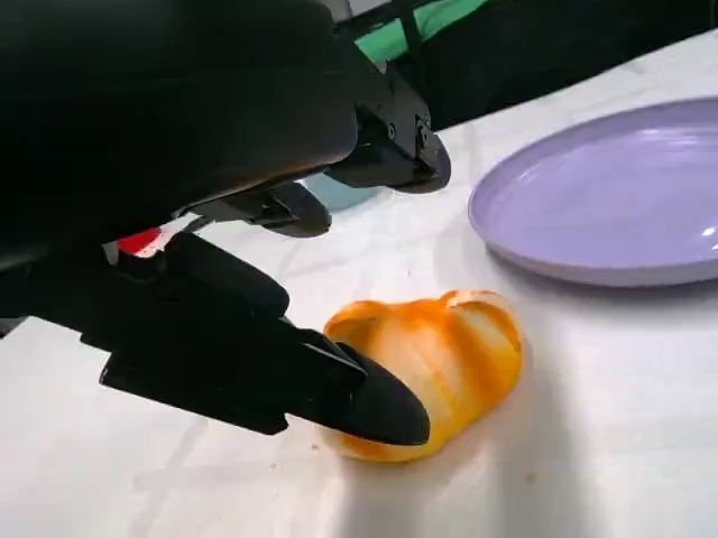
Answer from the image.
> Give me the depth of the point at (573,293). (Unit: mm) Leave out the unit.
233
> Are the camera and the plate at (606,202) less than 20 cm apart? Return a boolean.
False
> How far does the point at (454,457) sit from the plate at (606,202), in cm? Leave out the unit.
19.8
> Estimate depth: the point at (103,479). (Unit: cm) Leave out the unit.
25.9
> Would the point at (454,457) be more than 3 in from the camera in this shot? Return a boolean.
True
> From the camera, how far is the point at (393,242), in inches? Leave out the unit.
14.2
